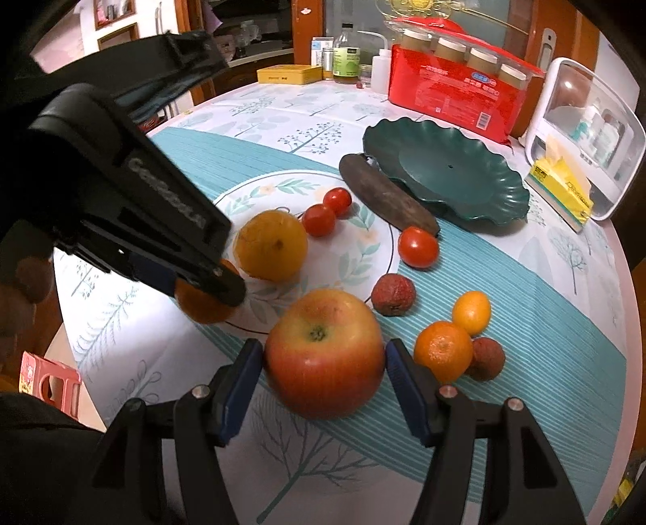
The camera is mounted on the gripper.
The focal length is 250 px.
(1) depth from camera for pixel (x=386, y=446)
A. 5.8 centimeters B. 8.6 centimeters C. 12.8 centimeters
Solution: C
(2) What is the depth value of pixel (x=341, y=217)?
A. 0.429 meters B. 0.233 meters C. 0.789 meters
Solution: B
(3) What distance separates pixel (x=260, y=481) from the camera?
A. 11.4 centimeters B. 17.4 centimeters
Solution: A
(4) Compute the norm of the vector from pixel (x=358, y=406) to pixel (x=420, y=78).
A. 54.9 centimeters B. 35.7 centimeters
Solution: A
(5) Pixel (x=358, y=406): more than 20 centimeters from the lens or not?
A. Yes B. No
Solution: B
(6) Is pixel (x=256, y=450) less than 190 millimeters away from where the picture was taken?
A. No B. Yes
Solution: B
